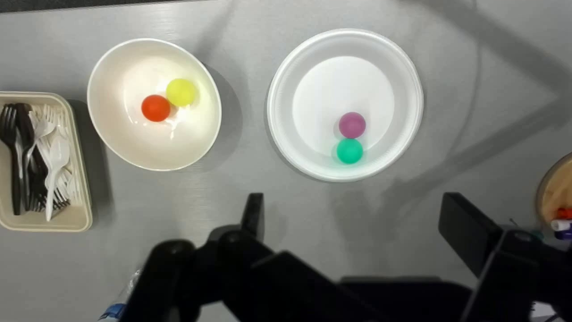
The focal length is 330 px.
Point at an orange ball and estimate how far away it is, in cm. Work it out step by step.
Position in the image: (156, 108)
Edge pixels: (156, 95), (156, 121)
Size in the image = 121 - 95 = 26 px
Real size ≈ 3.8 cm
Depth = focal length * real size / size in the image = 330 * 3.8 / 26 = 48.2 cm
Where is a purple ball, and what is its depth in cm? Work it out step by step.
Position in the image: (352, 124)
Edge pixels: (338, 125), (365, 125)
Size in the image = 365 - 338 = 27 px
Real size ≈ 3.9 cm
Depth = focal length * real size / size in the image = 330 * 3.9 / 27 = 47.7 cm
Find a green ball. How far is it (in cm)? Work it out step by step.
Position in the image: (349, 151)
Edge pixels: (335, 151), (363, 151)
Size in the image = 363 - 335 = 28 px
Real size ≈ 4.1 cm
Depth = focal length * real size / size in the image = 330 * 4.1 / 28 = 48.3 cm
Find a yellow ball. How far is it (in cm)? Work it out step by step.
Position in the image: (181, 91)
Edge pixels: (166, 93), (198, 93)
Size in the image = 198 - 166 = 32 px
Real size ≈ 4.4 cm
Depth = focal length * real size / size in the image = 330 * 4.4 / 32 = 45.4 cm
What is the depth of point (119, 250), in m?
0.600
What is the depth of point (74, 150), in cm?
48.5
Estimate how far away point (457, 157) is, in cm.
52.4
